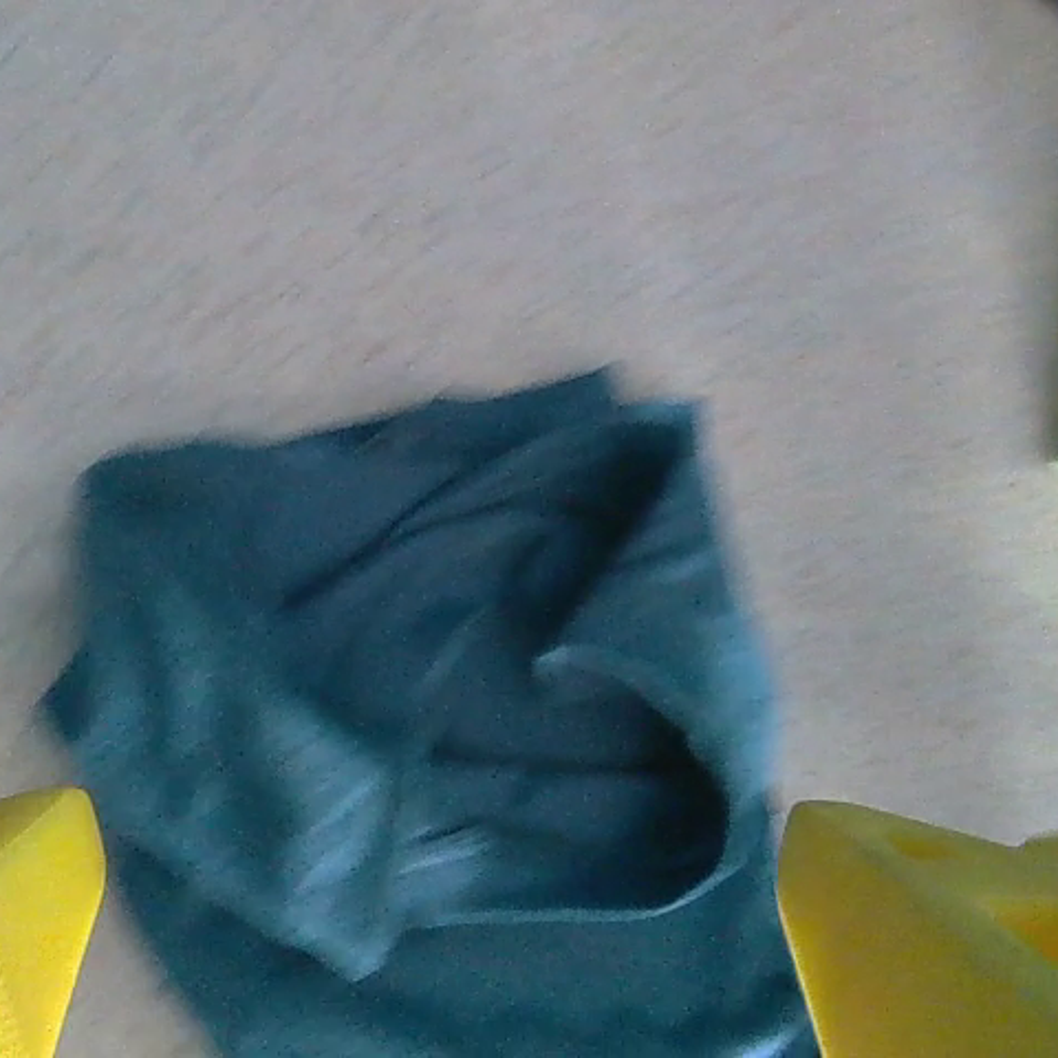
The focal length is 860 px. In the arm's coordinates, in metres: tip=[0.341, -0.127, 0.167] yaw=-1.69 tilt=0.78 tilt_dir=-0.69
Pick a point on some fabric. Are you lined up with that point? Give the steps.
Fabric: at (408, 706)
Spot straight below the gripper: (223, 760)
Error right in the picture ≈ 0.053 m
Error up in the picture ≈ 0.009 m
Picture right, in the arm's axes = (cos(yaw), sin(yaw)) = (cos(-1.69), sin(-1.69)) = (-0.119, -0.993)
Picture up, in the arm's axes = (-sin(yaw), cos(yaw)) = (0.993, -0.119)
Move = error right × picture right + error up × picture up = 0.053 × (-0.119, -0.993) + 0.009 × (0.993, -0.119) = (0.003, -0.054) m
Target = tip + move = (0.341, -0.127) + (0.003, -0.054) = (0.344, -0.181) m
Distance to move = √(0.003² + (-0.054)²) = 0.054 m
Lined up (within 0.02 m)? 0.054 ≥ 0.02, so no
